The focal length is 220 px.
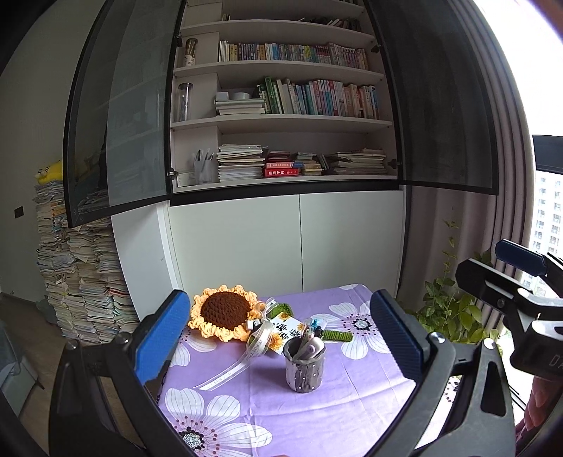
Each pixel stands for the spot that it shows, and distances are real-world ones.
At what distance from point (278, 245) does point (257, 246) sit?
0.286ft

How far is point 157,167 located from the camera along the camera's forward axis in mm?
677

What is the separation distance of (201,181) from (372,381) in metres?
0.852

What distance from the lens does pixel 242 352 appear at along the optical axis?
0.443 m

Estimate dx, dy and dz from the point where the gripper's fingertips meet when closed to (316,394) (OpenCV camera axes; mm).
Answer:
(63, 275, 184)

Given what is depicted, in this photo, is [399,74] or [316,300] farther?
[399,74]

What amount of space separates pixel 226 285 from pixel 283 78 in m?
1.021

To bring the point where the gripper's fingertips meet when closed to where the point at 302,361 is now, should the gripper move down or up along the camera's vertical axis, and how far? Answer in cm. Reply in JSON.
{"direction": "down", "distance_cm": 17.6}

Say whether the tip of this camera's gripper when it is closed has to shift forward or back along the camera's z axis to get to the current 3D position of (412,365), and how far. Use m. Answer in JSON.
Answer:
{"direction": "back", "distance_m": 0.070}

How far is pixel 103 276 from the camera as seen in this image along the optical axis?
0.784 meters

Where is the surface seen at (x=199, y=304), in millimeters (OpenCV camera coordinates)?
(-235, 211, 552)

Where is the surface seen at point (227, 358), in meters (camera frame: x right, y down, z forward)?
(-0.127, 0.295, 0.421)

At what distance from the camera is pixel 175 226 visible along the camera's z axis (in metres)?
0.787

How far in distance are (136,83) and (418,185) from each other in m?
1.157

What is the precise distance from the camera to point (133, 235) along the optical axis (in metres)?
0.700

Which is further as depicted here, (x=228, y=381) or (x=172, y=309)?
(x=228, y=381)

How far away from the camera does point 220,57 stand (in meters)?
0.745

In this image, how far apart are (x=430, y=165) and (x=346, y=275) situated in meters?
0.633

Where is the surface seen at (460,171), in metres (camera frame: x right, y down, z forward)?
(0.657, -0.216, 0.577)

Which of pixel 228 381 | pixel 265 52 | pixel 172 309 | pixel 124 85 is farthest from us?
pixel 265 52

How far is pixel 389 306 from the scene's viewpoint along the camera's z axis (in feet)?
0.295

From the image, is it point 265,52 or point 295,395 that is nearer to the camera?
point 295,395

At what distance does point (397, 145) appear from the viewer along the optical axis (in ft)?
2.873

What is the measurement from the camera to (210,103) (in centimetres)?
77.5

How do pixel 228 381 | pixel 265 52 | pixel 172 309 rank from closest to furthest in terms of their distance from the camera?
pixel 172 309
pixel 228 381
pixel 265 52

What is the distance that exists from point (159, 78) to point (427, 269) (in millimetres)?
1456

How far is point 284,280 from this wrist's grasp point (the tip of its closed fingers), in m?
0.807
